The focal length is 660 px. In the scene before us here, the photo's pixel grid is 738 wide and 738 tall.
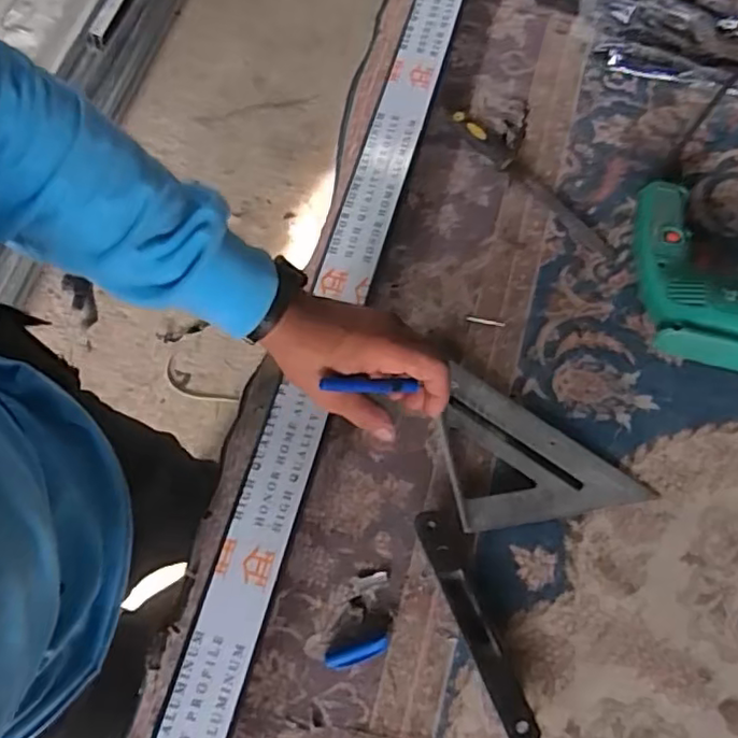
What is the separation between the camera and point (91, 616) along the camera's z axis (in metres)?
0.47

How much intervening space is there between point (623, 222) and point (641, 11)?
0.26 m

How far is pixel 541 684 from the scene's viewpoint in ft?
1.83

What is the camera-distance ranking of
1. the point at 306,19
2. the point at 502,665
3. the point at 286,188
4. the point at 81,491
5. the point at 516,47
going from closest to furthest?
1. the point at 81,491
2. the point at 502,665
3. the point at 516,47
4. the point at 286,188
5. the point at 306,19

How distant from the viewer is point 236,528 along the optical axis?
556mm

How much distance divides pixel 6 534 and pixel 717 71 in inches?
32.70

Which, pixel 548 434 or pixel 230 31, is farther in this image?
pixel 230 31

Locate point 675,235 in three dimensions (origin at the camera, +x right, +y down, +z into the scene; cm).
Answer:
(29.4, -12.9, 66.1)

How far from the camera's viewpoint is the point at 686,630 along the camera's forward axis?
22.95 inches

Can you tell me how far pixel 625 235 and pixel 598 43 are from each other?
0.790 feet

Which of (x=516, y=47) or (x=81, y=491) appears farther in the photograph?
(x=516, y=47)

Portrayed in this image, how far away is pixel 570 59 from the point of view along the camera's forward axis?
78.2 centimetres

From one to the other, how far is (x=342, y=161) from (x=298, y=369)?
0.38 m

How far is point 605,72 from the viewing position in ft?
2.54

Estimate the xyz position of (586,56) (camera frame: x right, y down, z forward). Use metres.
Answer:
(0.249, -0.360, 0.780)

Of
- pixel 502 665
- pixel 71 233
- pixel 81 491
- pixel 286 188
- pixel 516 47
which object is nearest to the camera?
pixel 71 233

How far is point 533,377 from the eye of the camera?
2.143 feet

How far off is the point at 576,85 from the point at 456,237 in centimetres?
24.4

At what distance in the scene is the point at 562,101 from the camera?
0.77 m

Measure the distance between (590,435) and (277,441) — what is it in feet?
0.96

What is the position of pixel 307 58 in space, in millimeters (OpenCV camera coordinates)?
(-165, -808, 1719)

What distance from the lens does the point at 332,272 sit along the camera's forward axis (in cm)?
64.9

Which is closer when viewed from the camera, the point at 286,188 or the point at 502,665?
the point at 502,665
